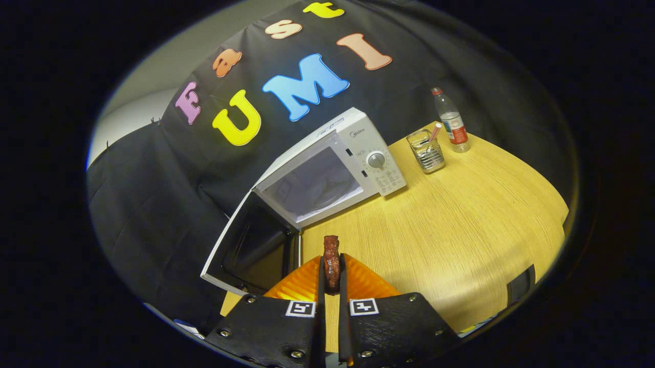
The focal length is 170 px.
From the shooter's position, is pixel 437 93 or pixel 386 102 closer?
pixel 437 93

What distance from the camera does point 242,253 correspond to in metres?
0.275

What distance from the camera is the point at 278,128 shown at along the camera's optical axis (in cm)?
78.0

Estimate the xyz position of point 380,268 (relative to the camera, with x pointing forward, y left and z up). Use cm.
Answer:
(29.3, -9.8, -17.9)

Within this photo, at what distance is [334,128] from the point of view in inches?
14.27

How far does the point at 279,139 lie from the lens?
2.679ft

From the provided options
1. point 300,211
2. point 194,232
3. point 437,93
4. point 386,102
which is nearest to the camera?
point 437,93

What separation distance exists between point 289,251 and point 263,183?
0.232 metres

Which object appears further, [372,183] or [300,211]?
[300,211]

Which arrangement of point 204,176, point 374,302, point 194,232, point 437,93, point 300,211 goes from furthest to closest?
1. point 204,176
2. point 194,232
3. point 300,211
4. point 437,93
5. point 374,302

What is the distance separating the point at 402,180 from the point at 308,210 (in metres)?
0.322

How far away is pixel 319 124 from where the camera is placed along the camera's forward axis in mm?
767

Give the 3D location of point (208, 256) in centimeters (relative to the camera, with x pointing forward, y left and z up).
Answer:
(75.2, 77.1, -46.8)

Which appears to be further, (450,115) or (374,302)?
(450,115)

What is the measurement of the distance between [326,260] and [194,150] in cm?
120.5

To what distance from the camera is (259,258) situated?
0.307m

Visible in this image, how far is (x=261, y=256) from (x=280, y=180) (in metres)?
0.237

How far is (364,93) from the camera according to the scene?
2.121ft

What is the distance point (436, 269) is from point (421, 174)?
0.303 m

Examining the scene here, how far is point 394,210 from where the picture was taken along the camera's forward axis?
1.288 ft

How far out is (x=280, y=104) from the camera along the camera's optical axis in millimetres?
709

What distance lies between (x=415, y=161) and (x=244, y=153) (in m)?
0.868

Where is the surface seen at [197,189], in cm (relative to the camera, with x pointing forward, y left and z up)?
(88.3, 92.3, 0.7)
